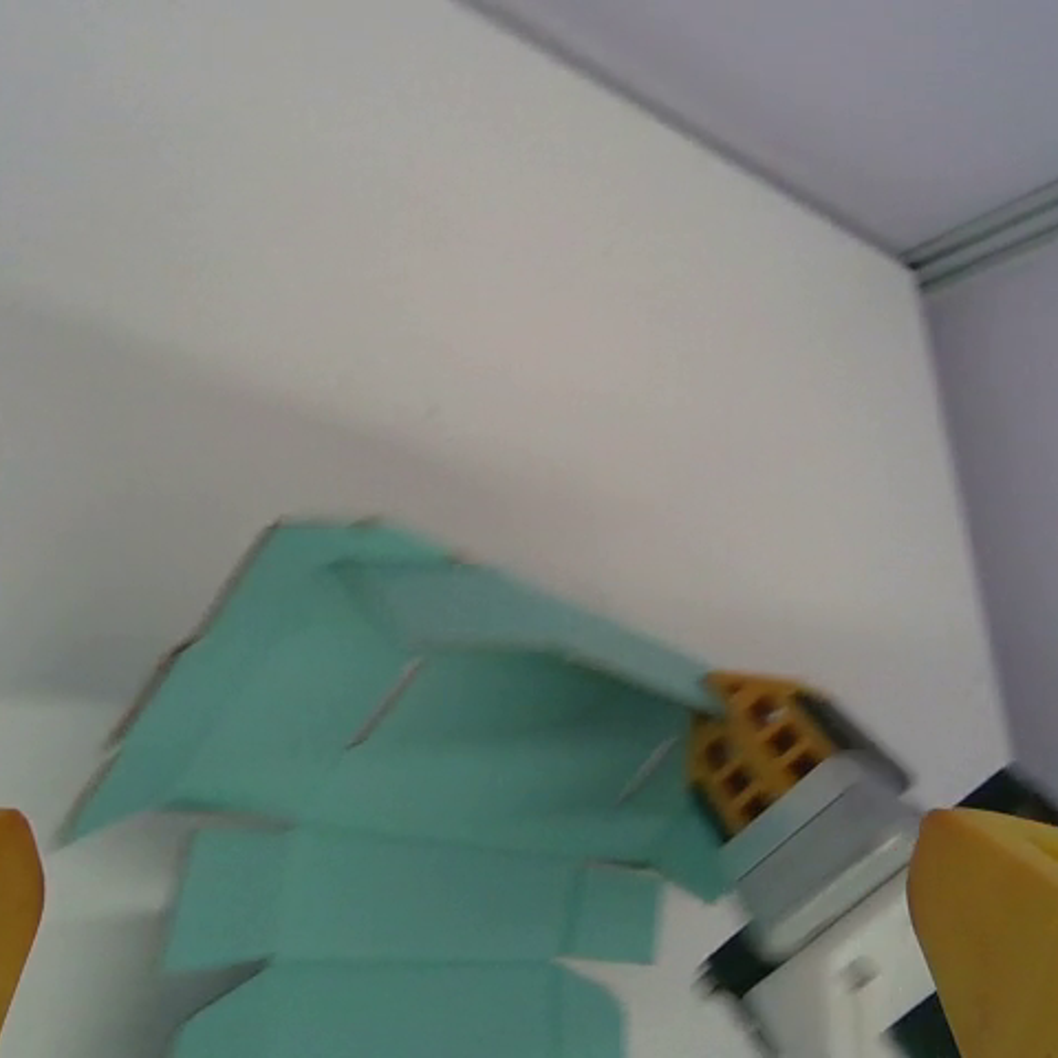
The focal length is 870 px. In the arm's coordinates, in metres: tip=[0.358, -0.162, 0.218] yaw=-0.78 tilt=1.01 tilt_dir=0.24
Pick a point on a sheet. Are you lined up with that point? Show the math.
Sheet: at (435, 772)
Going straight down, the gripper lands at: (32, 846)
Error right in the image ≈ 0.109 m
Error up in the image ≈ 0.023 m
Image right, in the arm's axes = (cos(yaw), sin(yaw)) = (cos(-0.78), sin(-0.78)) = (0.711, -0.703)
Image up, in the arm's axes = (-sin(yaw), cos(yaw)) = (0.703, 0.711)
Move = error right * image right + error up * image up = 0.109 * (0.711, -0.703) + 0.023 * (0.703, 0.711) = (0.094, -0.060) m
Goal = tip + move = (0.358, -0.162) + (0.094, -0.060) = (0.452, -0.222) m
Length of the move = sqrt(0.094^2 + (-0.060)^2) = 0.112 m
Lined up (within 0.02 m)? 0.112 >= 0.02, so no
